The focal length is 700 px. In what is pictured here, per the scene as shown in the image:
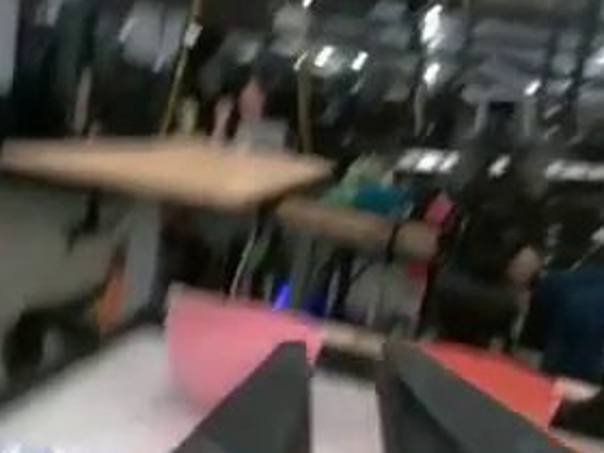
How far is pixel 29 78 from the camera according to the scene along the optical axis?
3623 millimetres

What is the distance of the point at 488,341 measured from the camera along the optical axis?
2.505ft

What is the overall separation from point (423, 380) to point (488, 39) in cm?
403.6

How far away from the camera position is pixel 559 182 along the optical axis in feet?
2.002

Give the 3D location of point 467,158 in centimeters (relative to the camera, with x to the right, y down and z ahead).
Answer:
(14.4, -5.9, 62.2)

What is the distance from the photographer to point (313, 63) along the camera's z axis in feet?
11.180

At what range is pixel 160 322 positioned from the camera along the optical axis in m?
0.847

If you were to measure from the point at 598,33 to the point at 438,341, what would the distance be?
140.91 inches

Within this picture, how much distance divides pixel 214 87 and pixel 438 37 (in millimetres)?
1400

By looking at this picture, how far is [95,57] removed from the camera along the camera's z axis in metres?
3.566

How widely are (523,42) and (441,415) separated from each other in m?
4.087

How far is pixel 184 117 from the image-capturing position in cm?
314.9

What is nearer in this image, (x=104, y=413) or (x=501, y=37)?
(x=104, y=413)

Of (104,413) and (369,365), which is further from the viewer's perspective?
(369,365)

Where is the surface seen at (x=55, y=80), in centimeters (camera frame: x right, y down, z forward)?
(-127.2, -74.6, 357.0)

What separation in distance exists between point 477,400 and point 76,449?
506 millimetres

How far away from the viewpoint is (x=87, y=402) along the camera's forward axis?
608 mm

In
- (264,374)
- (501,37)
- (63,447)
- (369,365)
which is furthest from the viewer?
(501,37)

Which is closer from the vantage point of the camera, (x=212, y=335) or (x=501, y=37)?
(x=212, y=335)

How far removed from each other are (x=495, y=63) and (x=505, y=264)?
3402 millimetres

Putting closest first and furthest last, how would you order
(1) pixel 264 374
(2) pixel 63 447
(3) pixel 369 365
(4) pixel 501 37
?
1. (1) pixel 264 374
2. (2) pixel 63 447
3. (3) pixel 369 365
4. (4) pixel 501 37

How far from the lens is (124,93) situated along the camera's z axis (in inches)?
140.24

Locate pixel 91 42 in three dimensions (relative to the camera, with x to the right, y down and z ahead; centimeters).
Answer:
(-107.9, -94.2, 357.0)
